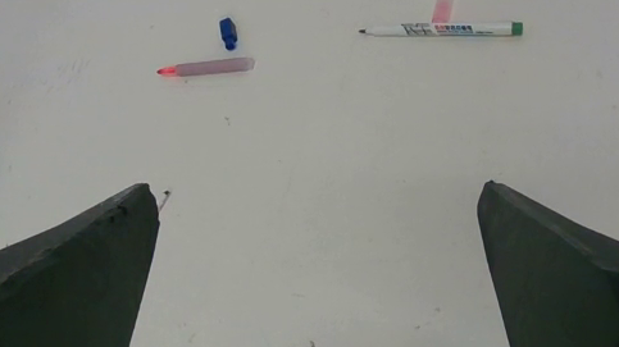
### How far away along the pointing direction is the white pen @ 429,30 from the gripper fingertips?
Around 10.7 inches.

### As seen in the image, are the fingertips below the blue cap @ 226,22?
Yes.

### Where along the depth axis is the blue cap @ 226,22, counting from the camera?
Around 21.0 inches.

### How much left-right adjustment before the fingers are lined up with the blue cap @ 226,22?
3.7 inches to the left.

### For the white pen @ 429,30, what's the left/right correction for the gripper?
3.5 inches to the right.

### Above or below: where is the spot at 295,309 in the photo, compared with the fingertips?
Below.

